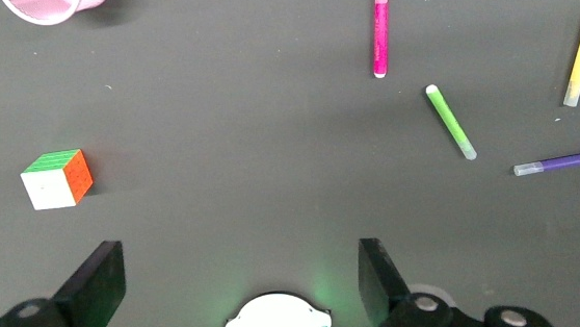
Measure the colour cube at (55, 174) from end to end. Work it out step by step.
Real span ≈ 8.5 cm
Edges: (47, 153), (68, 206)
Span in pixels = √((68 - 47)² + (206 - 153)²) = 57 px
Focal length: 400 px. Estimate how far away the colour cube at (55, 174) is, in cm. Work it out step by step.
Depth = focal length × real span / span in pixels = 400 × 8.5 / 57 = 59.6 cm
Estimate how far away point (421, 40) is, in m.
0.526
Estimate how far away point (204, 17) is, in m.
0.519
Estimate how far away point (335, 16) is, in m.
0.517
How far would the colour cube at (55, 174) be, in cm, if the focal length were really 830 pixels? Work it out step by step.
Depth = focal length × real span / span in pixels = 830 × 8.5 / 57 = 123.8 cm
